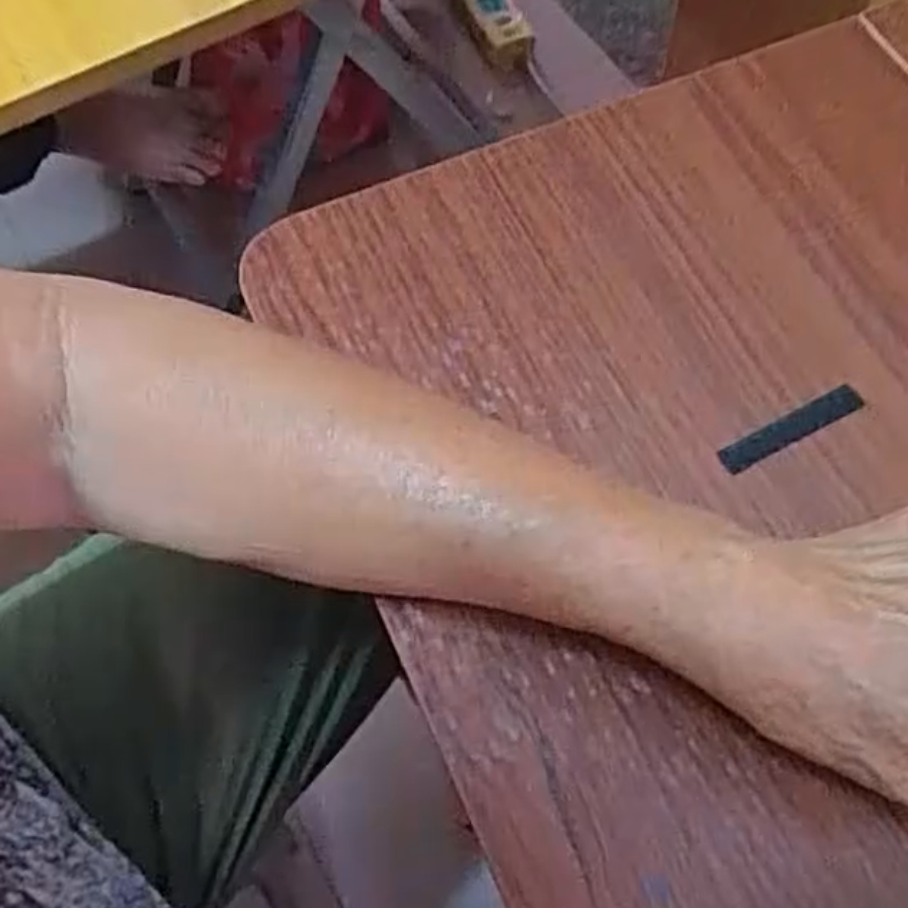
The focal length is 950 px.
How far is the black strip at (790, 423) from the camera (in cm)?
32.2
